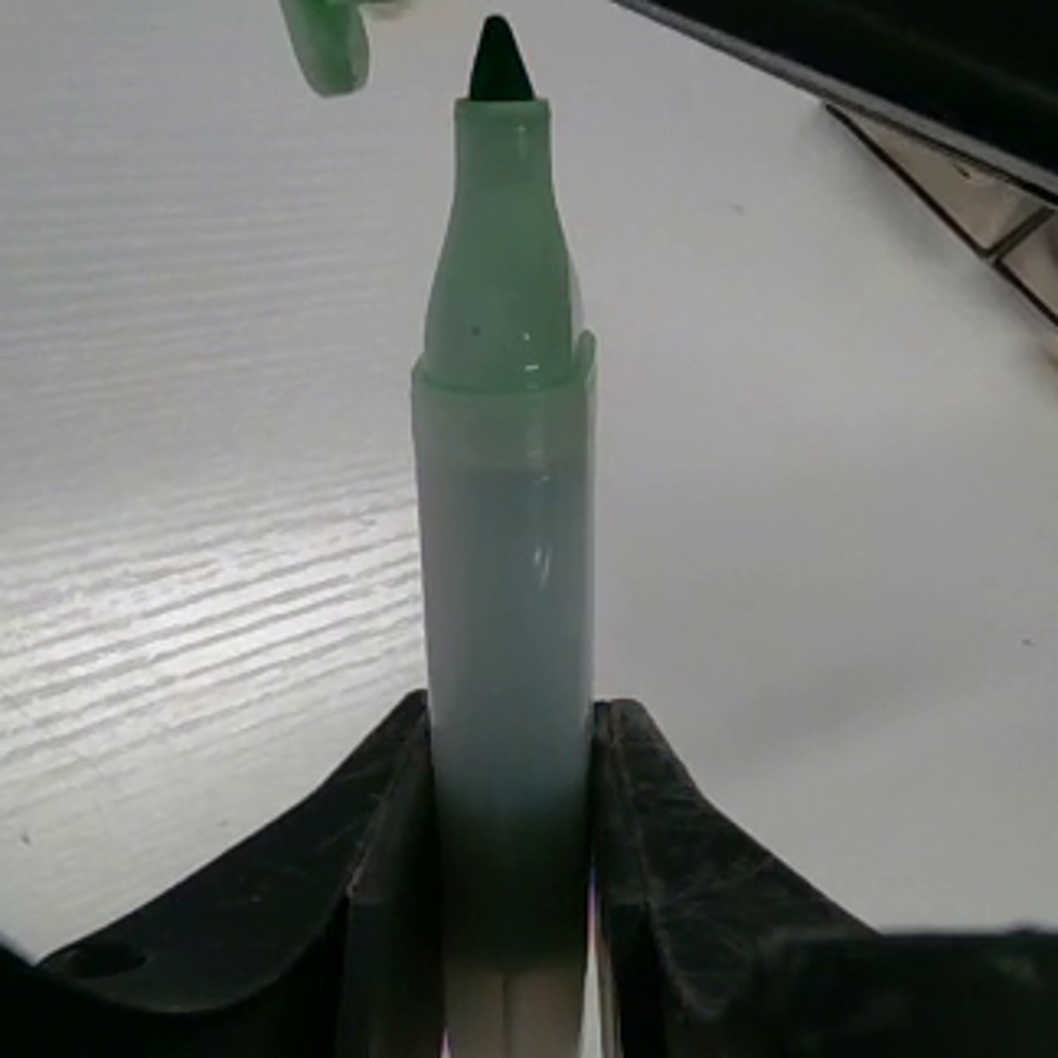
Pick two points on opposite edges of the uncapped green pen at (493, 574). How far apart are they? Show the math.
True size ≈ 1.3 cm
Edge pixels: (422, 574), (592, 574)
Size in the image = 592 - 422 = 170 px
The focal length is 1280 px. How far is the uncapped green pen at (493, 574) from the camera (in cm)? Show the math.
Depth = focal length × true size / size in the image = 1280 × 1.3 / 170 = 9.8 cm
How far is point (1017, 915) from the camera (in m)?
0.32
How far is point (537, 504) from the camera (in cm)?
9.6
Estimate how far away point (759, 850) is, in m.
0.09
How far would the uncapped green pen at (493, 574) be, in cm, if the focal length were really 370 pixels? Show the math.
Depth = focal length × true size / size in the image = 370 × 1.3 / 170 = 2.8 cm
